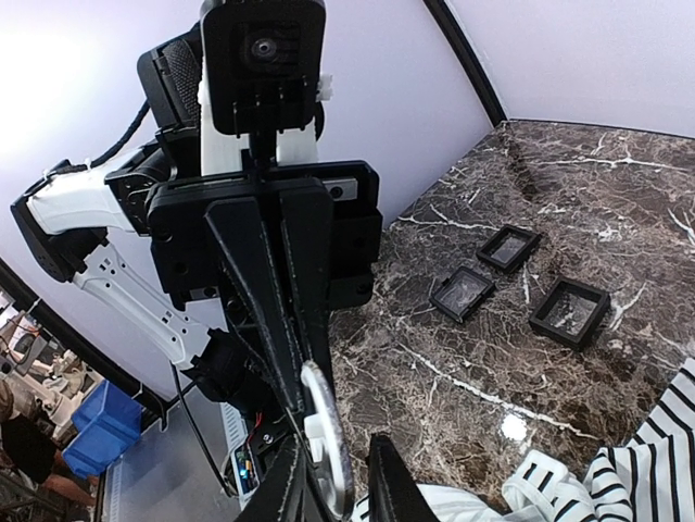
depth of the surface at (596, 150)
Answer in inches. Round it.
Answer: 19 inches
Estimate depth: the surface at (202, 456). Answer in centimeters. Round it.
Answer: 53 centimeters
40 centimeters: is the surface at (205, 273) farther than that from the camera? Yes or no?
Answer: no
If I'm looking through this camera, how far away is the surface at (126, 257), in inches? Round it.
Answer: 23 inches
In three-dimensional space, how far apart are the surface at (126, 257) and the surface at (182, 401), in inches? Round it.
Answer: 11 inches
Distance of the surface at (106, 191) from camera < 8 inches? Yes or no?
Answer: no
